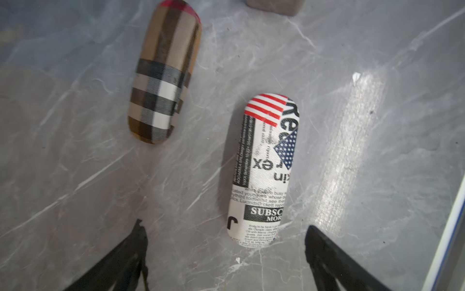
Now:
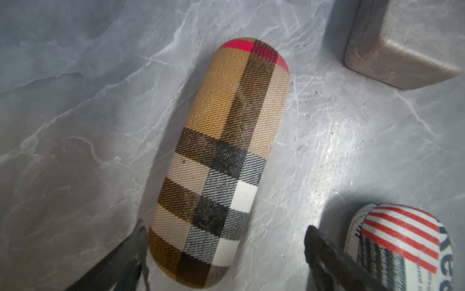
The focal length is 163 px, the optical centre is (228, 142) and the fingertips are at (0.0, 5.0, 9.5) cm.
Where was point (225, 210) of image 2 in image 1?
[156, 97]
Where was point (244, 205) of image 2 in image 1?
[166, 94]
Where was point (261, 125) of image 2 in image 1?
[173, 48]
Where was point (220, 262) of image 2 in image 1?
[157, 125]
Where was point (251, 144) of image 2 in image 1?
[167, 60]
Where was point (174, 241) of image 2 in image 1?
[135, 117]
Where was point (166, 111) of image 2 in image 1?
[138, 57]
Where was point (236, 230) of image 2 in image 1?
[163, 108]
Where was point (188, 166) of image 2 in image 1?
[139, 78]
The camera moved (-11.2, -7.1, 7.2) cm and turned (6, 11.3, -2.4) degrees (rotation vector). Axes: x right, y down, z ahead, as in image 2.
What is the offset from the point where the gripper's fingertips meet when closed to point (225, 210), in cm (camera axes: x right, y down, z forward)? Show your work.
In image 1: (156, 97)
Lens distortion: small
With the camera's turn undone = (156, 97) rotated by (-6, -11.3, 2.4) degrees = (118, 107)
Disparity in x = 118 - 225 = -107 px
Pixels from centre = 118 - 228 = -110 px
Depth = (focal length * move right - pixels from centre * move ahead) / disparity = (163 * (-11.2) - (-110) * 7.2) / (-107) = (-1825.6 - (-792)) / (-107) = -1033.6 / (-107) = 9.7 cm
Right of the camera: about -0.1 cm
Down from the camera: about 3.8 cm
From the fingertips = (right, down, depth) - fingertips = (-0.1, 3.8, 9.7) - (0.0, 5.0, 9.5) = (-0.1, -1.2, 0.2) cm
Would closing now pinch that exact spot? maybe
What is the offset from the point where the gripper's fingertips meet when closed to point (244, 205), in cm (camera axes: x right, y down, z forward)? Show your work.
In image 1: (166, 94)
Lens distortion: small
With the camera's turn undone = (166, 94) rotated by (-6, -11.3, 2.4) degrees = (130, 105)
Disparity in x = 130 - 244 = -114 px
Pixels from centre = 130 - 228 = -98 px
Depth = (focal length * move right - pixels from centre * move ahead) / disparity = (163 * (-11.2) - (-98) * 7.2) / (-114) = (-1825.6 - (-705.6)) / (-114) = -1120 / (-114) = 9.8 cm
Right of the camera: about 1.0 cm
Down from the camera: about 3.5 cm
From the fingertips = (right, down, depth) - fingertips = (1.0, 3.5, 9.8) - (0.0, 5.0, 9.5) = (1.0, -1.5, 0.3) cm
Would closing now pinch that exact spot? maybe
